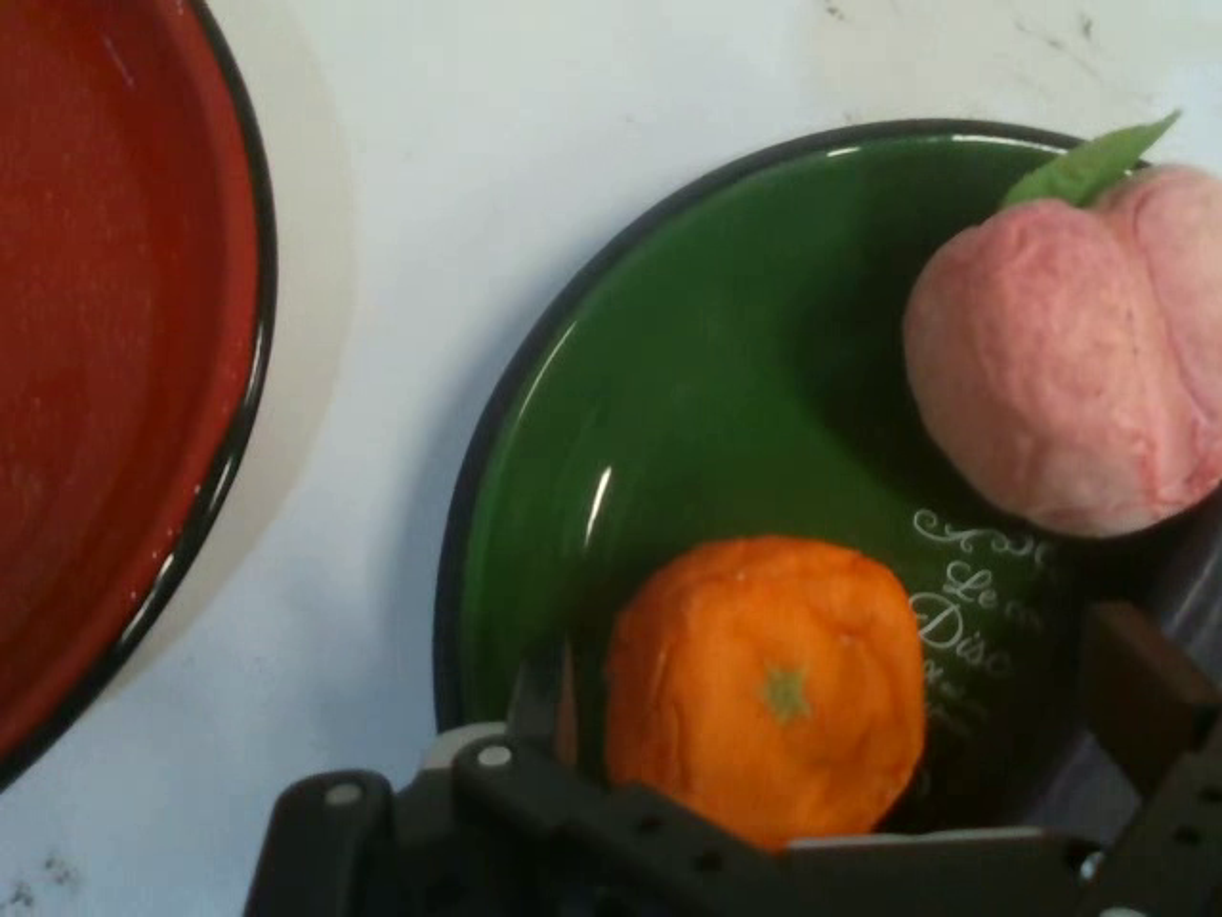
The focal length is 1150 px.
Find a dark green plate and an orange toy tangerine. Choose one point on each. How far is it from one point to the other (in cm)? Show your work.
Dark green plate: at (711, 390), depth ≈ 25.7 cm
Orange toy tangerine: at (766, 679), depth ≈ 19.7 cm
Difference in the image plane ≈ 5.3 cm
Depth difference = 25.7 − 19.7 = 6.0 cm
Straight-line distance = √(difference in the image plane² + depth difference²) = √(5.3² + 6.0²) = 8.0 cm
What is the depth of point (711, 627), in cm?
19.9
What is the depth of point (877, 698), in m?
0.20
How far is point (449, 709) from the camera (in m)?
0.21
